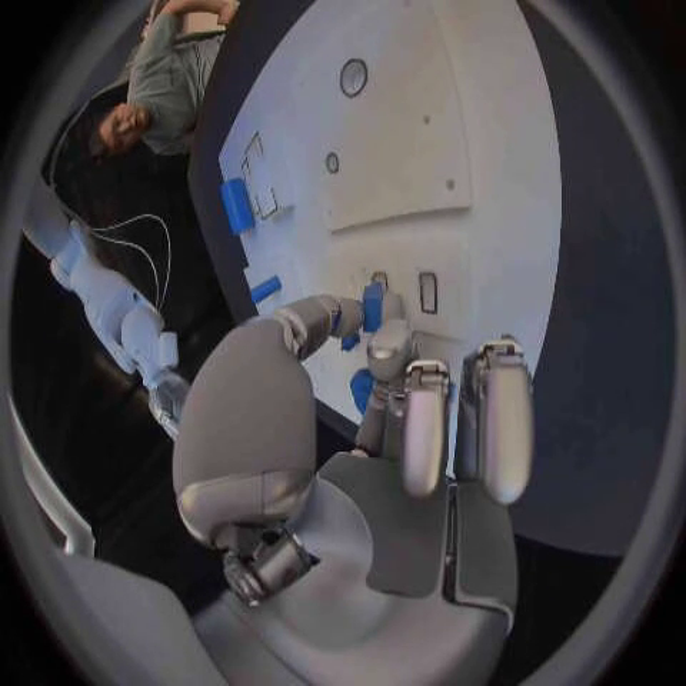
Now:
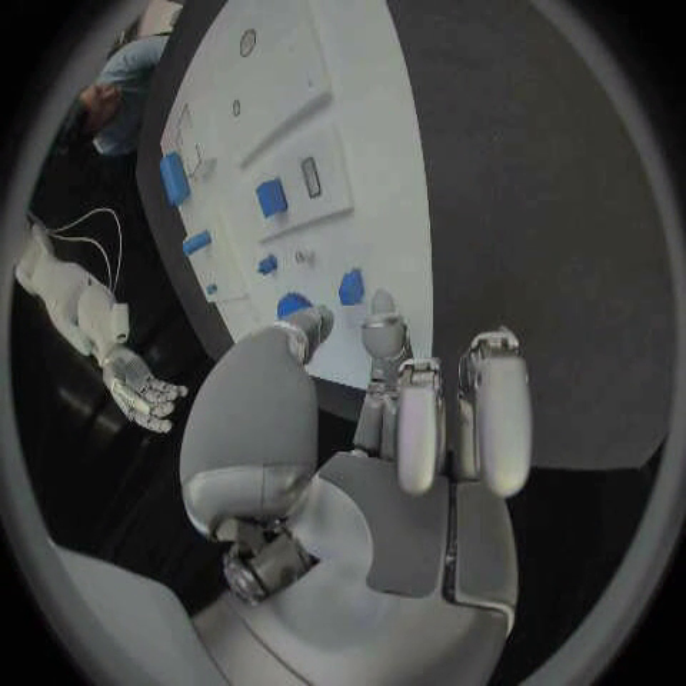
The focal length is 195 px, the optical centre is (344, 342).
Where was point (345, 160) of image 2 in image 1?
[470, 289]
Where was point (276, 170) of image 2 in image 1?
[383, 262]
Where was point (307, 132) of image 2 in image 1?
[432, 237]
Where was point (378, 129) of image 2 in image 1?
[514, 273]
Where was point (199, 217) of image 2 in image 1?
[267, 259]
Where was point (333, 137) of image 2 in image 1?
[465, 262]
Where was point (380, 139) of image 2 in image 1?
[514, 285]
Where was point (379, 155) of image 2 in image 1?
[508, 300]
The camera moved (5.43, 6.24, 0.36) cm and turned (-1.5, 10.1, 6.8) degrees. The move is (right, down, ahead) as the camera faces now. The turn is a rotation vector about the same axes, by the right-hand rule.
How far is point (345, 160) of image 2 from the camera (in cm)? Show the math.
In image 1: (470, 289)
Lens distortion: too large to triangulate
Depth by eye ≈ 11.1 cm
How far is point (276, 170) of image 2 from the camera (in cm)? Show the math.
In image 1: (383, 262)
Lens distortion: too large to triangulate
Depth by eye ≈ 13.2 cm
